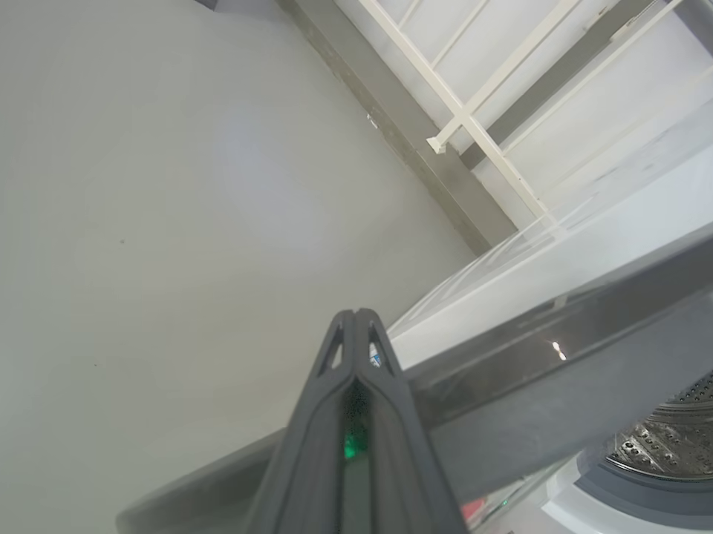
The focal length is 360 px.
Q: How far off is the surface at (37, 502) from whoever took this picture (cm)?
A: It's 42.9 cm away.
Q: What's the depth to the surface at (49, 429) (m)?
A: It's 0.470 m away.
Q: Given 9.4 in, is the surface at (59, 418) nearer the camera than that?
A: no
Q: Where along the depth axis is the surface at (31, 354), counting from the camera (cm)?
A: 49.1 cm or so.
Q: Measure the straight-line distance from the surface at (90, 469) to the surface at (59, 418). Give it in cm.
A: I get 8.6 cm.
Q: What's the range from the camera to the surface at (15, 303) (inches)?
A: It's about 19.8 in away.
